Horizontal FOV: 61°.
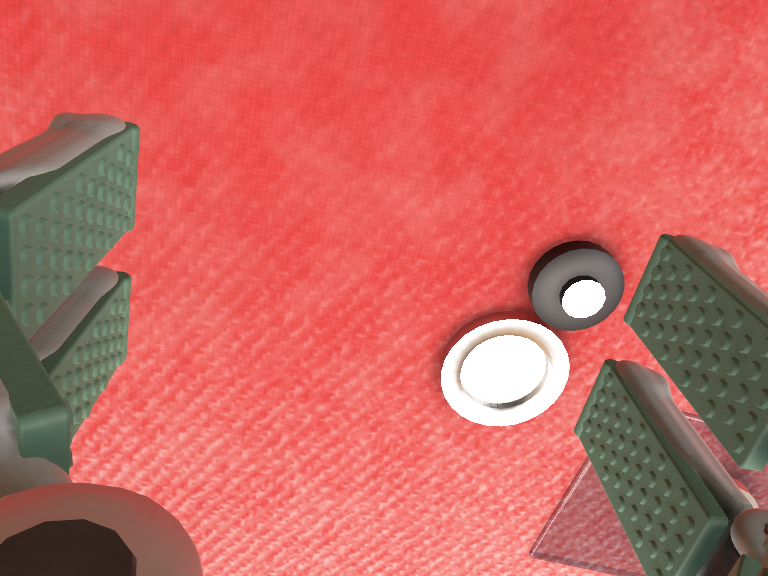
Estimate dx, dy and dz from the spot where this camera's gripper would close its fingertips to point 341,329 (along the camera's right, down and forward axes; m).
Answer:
(-0.034, 0.028, 0.387)

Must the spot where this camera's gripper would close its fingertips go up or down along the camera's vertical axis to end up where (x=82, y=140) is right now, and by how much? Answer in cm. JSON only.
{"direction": "up", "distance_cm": 2.7}

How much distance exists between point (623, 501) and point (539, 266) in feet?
1.225

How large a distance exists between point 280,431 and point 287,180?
0.223 meters

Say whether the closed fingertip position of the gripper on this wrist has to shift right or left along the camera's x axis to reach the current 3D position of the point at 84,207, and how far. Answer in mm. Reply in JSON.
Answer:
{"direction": "left", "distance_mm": 44}

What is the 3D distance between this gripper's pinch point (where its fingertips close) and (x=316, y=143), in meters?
0.338

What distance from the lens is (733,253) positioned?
0.500 m

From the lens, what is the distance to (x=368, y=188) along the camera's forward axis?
0.464 m

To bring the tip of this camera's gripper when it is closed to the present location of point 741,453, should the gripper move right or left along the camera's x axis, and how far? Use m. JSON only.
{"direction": "right", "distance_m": 0.053}

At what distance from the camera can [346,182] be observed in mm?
461

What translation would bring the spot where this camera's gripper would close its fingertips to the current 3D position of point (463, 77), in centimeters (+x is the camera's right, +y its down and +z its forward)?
(5.2, -14.3, 30.2)

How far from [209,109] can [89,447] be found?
31.4 cm

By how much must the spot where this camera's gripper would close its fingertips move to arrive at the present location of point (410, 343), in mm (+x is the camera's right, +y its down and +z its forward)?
(21, 40, 396)

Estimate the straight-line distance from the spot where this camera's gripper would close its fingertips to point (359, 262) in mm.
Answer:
362

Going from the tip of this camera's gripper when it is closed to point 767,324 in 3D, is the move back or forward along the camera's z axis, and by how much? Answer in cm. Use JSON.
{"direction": "back", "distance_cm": 3.1}

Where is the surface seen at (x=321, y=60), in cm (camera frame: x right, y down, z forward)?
(-4.0, -14.7, 42.3)

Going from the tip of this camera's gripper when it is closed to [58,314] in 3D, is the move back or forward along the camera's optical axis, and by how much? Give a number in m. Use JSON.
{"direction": "back", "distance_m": 0.019}

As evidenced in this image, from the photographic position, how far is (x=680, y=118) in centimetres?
45.0

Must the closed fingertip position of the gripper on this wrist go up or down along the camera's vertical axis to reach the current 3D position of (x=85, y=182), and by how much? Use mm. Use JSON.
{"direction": "up", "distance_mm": 19}

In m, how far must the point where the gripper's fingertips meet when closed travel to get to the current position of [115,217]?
0.052
